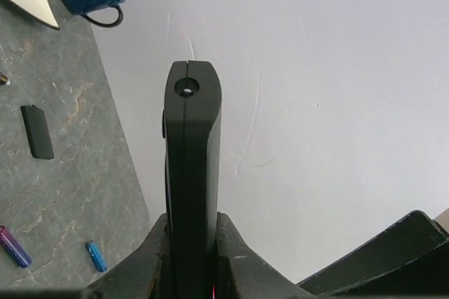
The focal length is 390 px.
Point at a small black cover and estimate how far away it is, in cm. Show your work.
Pixel: (34, 116)
Endpoints: (31, 105), (43, 158)
Apparent span = √((43 - 31)² + (158 - 105)²) = 54 px
Actual span ≈ 5.9 cm
Depth = focal length × actual span / apparent span = 390 × 5.9 / 54 = 42.6 cm
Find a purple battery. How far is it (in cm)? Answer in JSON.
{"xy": [1, 233], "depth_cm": 31.1}
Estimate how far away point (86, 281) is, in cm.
44.2
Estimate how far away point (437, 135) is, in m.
0.74
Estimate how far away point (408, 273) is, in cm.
16.9
